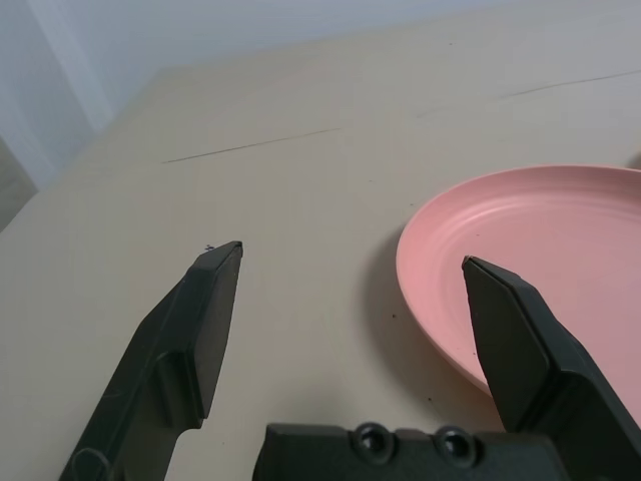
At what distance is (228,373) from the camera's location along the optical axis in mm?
205

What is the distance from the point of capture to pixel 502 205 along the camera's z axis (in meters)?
0.26

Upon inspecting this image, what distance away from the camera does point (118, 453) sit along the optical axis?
0.06 meters

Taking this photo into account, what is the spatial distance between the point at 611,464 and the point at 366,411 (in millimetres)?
114

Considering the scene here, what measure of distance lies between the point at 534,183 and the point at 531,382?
0.21 m

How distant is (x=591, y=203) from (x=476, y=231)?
0.243 ft

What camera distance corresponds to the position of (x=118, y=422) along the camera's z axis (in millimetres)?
65

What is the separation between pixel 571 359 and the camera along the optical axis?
0.08m

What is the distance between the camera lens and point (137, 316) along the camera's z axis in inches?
10.04

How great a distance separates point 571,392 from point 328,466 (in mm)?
53

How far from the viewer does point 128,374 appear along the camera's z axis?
0.07 m

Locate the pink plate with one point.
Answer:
(541, 272)

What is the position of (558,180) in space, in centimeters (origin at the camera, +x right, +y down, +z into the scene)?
(15.6, -4.1, 25.8)

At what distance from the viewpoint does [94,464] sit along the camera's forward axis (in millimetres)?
60

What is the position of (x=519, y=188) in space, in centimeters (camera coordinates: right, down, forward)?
(13.1, -3.6, 25.9)
